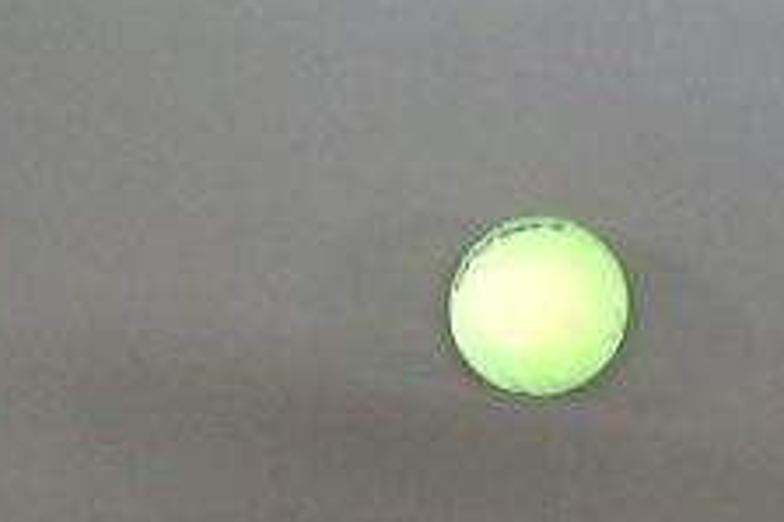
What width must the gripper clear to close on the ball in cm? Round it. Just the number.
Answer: 7
